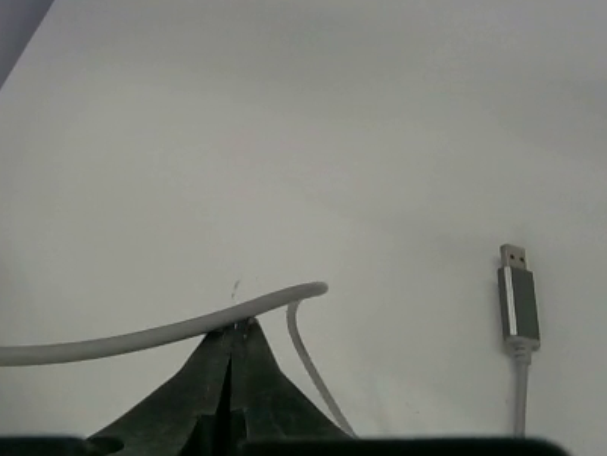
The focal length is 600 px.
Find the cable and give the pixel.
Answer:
(74,349)

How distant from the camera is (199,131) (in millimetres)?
440

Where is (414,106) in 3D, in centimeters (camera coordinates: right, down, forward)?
(6.3, -7.0, 35.5)

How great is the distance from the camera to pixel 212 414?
8.5cm

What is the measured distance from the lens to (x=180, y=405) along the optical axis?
8.8 cm

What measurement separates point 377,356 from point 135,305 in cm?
18.2

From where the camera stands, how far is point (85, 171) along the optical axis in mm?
491

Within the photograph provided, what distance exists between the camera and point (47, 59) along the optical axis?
60.1 centimetres

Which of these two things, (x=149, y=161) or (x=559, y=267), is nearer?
(x=559, y=267)

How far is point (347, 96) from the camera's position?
383 millimetres

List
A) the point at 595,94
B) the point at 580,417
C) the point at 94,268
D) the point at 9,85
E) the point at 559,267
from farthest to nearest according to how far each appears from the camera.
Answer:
1. the point at 9,85
2. the point at 94,268
3. the point at 595,94
4. the point at 559,267
5. the point at 580,417

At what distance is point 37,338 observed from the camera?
0.441m

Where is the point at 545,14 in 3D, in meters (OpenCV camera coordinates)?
(0.130, -0.115, 0.338)

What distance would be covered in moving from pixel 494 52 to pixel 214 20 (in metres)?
0.237

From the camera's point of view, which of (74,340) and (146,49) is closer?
(74,340)

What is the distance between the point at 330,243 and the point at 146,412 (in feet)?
0.863

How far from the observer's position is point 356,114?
374mm

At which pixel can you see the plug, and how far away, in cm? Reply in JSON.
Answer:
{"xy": [513, 299], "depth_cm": 27.9}

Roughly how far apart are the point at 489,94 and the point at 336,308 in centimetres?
14.2
